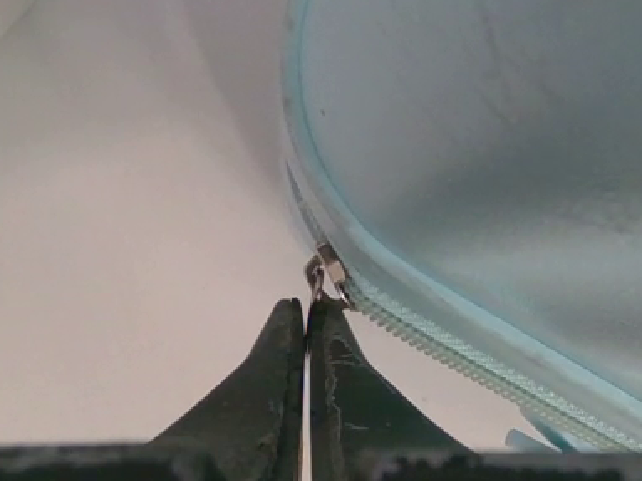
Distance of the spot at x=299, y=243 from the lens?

roughly 25.0 cm

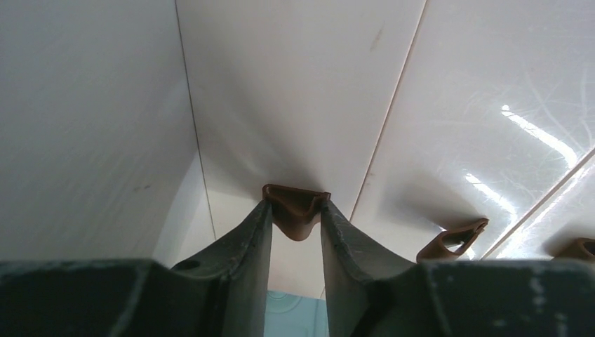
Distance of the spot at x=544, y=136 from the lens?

roughly 10.9 cm

